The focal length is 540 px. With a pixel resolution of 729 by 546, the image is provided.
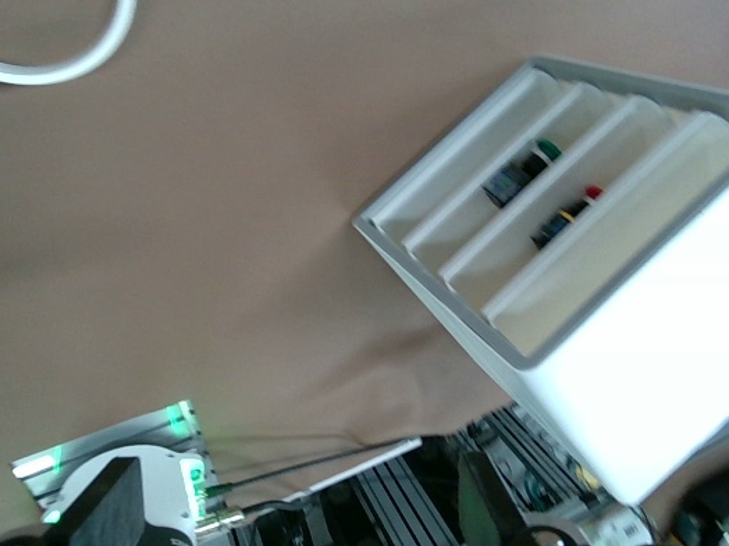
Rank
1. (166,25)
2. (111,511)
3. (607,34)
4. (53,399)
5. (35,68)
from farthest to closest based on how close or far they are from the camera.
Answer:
(607,34)
(53,399)
(166,25)
(35,68)
(111,511)

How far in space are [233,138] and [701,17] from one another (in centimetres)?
62.0

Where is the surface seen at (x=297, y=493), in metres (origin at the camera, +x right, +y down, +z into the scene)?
(-0.103, 0.335, 0.815)

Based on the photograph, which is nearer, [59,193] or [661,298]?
[661,298]

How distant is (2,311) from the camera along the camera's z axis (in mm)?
483

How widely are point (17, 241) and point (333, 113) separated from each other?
12.39 inches

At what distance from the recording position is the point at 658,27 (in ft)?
2.21

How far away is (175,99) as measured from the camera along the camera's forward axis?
18.15 inches

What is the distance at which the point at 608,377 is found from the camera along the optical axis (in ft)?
1.42

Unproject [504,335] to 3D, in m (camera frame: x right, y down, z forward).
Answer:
(0.110, 0.049, 0.432)

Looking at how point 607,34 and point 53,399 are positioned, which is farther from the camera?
point 607,34

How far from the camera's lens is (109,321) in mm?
537

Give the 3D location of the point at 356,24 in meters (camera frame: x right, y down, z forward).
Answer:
(-0.007, -0.234, 0.501)

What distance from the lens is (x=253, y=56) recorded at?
47.3 centimetres

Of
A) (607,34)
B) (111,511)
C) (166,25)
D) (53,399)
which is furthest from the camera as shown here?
(607,34)

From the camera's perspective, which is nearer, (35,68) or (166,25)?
(35,68)

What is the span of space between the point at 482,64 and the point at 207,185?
32.0cm

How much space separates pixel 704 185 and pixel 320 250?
0.37 m

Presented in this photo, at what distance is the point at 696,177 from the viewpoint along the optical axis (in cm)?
45.0

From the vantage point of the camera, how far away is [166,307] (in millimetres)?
558

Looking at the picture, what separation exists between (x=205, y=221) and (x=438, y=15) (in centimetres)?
31.0

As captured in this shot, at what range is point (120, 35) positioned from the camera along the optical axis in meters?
0.40

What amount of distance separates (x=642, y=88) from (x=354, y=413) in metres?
0.54
